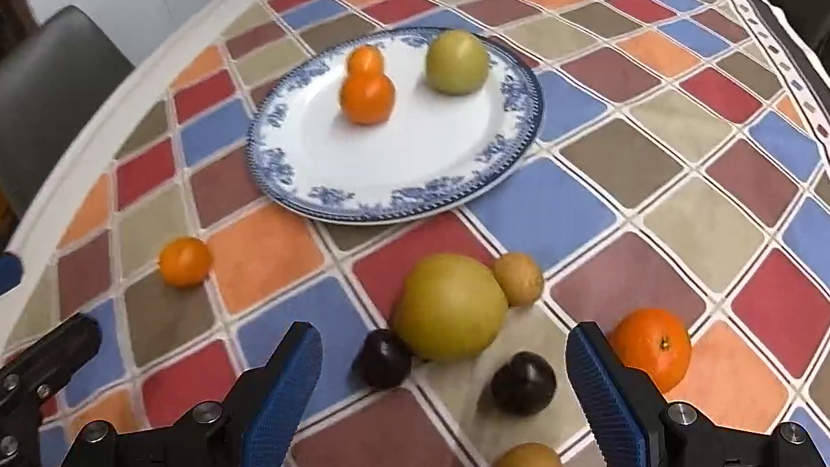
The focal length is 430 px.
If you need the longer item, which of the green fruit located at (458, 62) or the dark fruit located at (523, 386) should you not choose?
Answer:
The dark fruit
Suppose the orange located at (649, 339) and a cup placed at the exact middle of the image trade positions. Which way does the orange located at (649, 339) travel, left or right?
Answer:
Left
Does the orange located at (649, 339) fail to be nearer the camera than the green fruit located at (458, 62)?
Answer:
No
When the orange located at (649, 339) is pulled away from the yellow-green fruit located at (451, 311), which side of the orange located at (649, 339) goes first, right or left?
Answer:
Right
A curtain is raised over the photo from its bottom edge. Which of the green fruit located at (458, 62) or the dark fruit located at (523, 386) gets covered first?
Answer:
The dark fruit
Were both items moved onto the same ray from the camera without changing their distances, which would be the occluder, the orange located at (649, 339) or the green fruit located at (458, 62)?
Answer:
The orange
